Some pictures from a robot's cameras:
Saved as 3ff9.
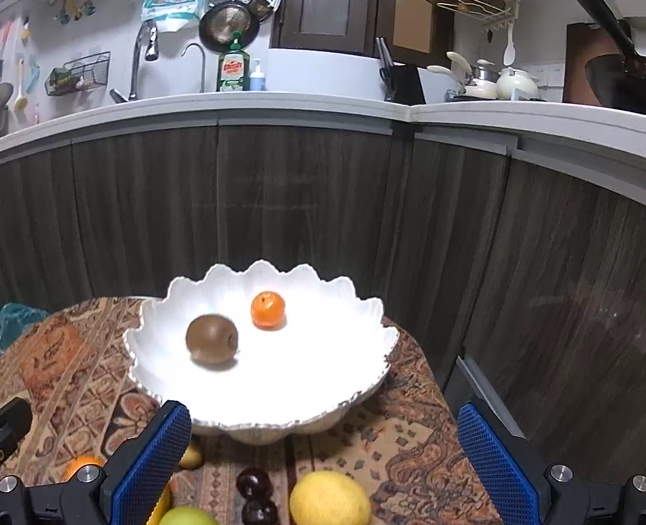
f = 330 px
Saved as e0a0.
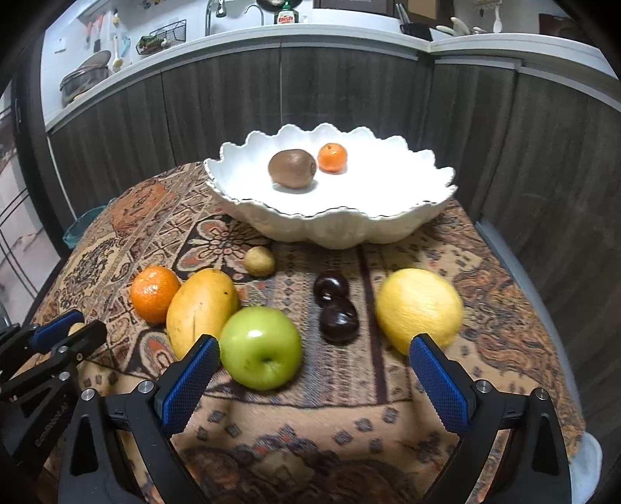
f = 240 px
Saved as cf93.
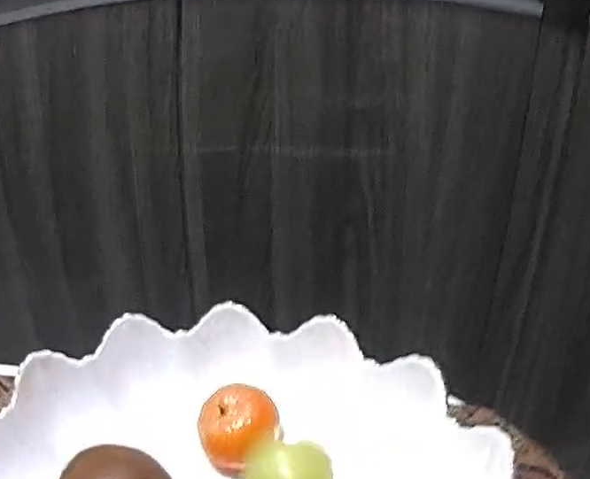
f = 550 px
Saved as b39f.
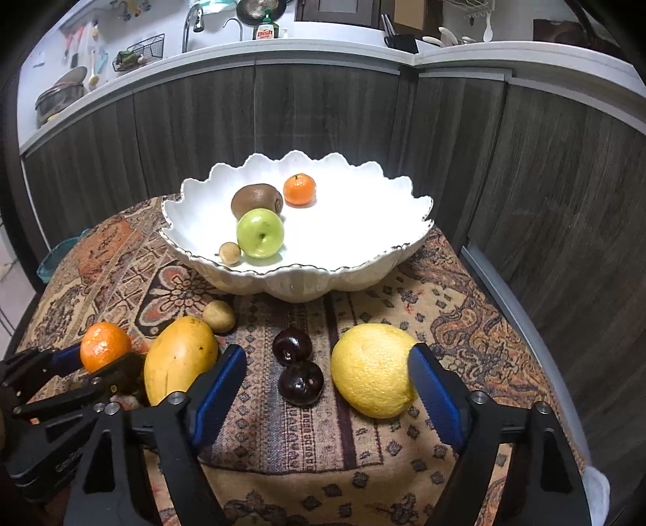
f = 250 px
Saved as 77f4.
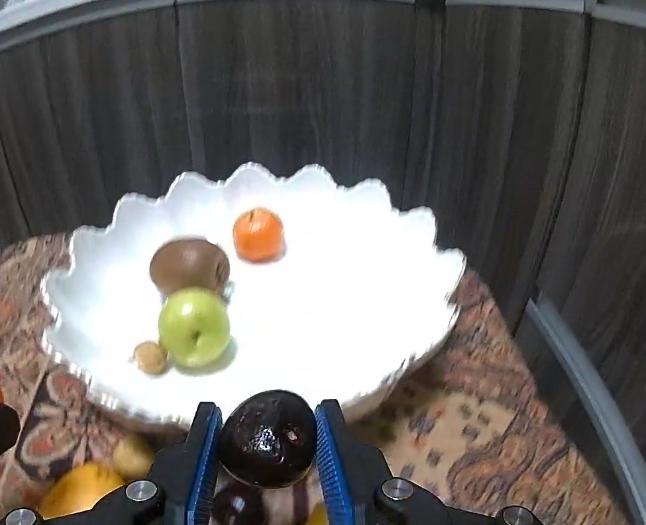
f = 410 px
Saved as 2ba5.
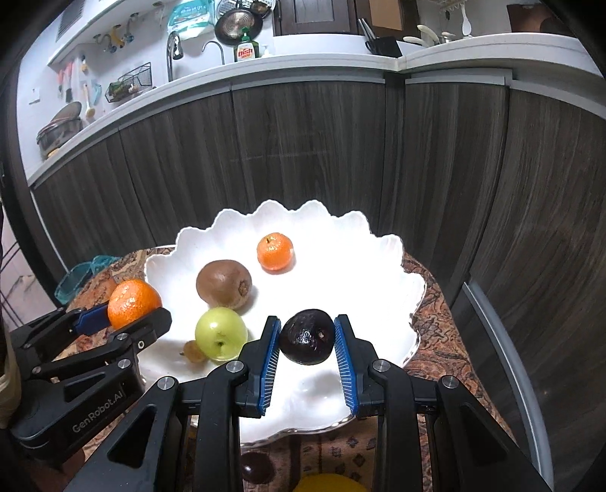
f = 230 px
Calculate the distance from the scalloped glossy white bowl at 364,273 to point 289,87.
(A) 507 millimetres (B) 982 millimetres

(A) 507 millimetres

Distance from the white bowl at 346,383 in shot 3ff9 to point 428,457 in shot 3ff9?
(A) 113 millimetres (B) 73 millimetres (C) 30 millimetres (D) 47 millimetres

(A) 113 millimetres

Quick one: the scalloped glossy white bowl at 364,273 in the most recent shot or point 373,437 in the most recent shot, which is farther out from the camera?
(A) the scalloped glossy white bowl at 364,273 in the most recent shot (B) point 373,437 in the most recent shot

(A) the scalloped glossy white bowl at 364,273 in the most recent shot

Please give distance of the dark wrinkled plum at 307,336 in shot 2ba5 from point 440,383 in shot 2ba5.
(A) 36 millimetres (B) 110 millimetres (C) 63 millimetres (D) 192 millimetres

(C) 63 millimetres

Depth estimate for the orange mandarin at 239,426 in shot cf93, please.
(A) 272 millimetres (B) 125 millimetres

(A) 272 millimetres

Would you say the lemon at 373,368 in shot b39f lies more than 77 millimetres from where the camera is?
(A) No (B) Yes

(B) Yes

